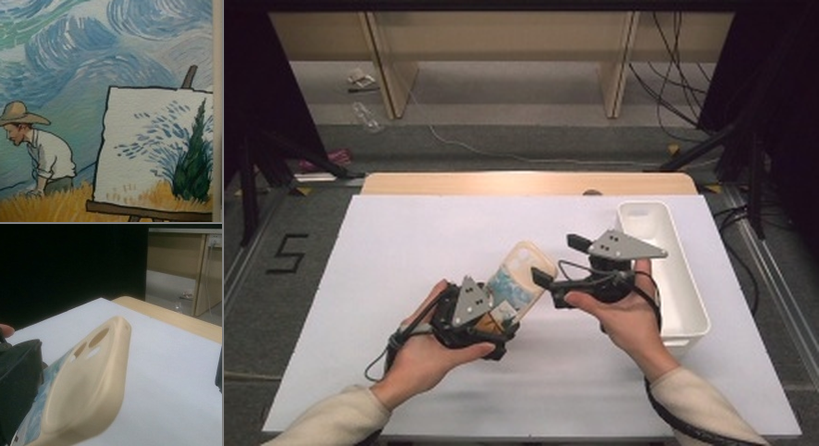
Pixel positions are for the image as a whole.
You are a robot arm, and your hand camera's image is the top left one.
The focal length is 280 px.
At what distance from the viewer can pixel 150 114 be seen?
81 millimetres

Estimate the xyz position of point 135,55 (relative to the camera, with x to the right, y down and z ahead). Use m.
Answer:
(0.007, -0.016, 0.080)

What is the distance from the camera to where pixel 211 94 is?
84 mm

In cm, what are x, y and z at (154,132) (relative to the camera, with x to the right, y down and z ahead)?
(1.2, 0.6, 8.0)

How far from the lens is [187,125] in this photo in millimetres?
82

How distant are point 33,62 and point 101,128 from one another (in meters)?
0.027

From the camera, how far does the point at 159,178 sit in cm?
8.0

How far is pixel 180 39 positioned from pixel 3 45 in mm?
51

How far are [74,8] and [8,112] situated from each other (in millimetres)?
35

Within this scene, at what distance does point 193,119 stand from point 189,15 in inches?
1.16

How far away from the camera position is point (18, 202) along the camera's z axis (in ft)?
0.251

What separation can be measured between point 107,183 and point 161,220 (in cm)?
2.0

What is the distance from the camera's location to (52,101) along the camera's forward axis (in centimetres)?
7.8

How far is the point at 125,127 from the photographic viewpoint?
8.0 centimetres

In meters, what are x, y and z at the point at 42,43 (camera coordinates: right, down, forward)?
(-0.020, -0.019, 0.078)

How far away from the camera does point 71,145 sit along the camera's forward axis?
7.9 centimetres

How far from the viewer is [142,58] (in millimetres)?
81

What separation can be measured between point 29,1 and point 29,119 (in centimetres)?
3.4
